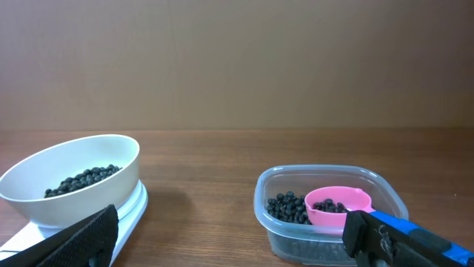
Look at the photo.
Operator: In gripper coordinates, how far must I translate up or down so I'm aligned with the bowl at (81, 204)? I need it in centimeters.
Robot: down: 11.5
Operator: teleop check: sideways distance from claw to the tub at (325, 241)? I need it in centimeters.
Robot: right: 8.7
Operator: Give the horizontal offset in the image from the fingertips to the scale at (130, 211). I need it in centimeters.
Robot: left: 14.9
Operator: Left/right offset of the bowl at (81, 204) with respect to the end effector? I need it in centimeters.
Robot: left: 17.5
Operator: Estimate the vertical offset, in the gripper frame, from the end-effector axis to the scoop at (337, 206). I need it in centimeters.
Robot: down: 14.2
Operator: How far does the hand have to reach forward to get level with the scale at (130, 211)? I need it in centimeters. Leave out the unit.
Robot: 18.9
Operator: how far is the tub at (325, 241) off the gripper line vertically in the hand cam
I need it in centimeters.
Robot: down: 11.9
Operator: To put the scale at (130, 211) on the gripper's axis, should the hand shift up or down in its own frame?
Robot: down
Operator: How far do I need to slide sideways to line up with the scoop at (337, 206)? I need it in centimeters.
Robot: right: 13.1
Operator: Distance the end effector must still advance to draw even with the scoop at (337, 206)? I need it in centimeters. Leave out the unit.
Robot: 16.9
